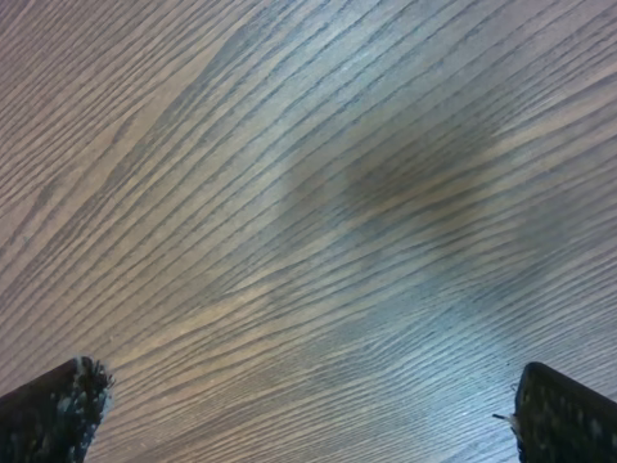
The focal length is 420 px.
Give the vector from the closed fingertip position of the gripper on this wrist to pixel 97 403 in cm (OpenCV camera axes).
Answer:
(-5.0, 0.5, 0.0)

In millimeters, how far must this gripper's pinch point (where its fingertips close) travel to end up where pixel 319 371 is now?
182

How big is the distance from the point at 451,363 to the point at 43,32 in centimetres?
31.3

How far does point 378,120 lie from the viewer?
22.3 cm

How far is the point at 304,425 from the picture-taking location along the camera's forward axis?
281mm

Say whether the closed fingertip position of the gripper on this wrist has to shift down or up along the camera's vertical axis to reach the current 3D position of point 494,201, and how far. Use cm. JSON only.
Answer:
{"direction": "up", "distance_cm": 5.1}

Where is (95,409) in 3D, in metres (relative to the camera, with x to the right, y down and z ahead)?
(-0.048, 0.040, 0.094)

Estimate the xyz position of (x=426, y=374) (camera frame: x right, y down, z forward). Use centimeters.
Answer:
(7.2, 8.8, 25.5)

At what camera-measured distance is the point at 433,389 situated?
25.6 cm

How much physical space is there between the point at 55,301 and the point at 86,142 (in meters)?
0.117

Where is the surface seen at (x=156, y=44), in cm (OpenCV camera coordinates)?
(-8.6, -10.6, 23.5)

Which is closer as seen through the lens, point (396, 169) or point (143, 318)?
point (396, 169)

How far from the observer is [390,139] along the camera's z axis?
0.735 feet

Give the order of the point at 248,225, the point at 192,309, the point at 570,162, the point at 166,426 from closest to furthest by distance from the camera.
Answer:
the point at 570,162
the point at 248,225
the point at 192,309
the point at 166,426

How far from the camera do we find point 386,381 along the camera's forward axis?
0.261 m

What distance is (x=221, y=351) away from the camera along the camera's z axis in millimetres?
279

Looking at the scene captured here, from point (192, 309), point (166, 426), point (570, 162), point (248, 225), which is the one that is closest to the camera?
point (570, 162)

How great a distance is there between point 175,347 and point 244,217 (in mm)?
107

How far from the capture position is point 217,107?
0.238 m

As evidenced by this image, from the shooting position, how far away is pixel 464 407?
0.256 meters

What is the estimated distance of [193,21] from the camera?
0.749 ft

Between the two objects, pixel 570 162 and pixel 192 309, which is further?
pixel 192 309

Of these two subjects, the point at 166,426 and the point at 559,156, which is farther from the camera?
the point at 166,426

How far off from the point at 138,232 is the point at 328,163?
130 millimetres

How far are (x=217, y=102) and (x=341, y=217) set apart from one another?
0.096 metres

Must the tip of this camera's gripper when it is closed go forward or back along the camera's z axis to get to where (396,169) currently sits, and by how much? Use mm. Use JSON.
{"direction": "forward", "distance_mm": 133}

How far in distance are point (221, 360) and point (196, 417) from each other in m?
0.053
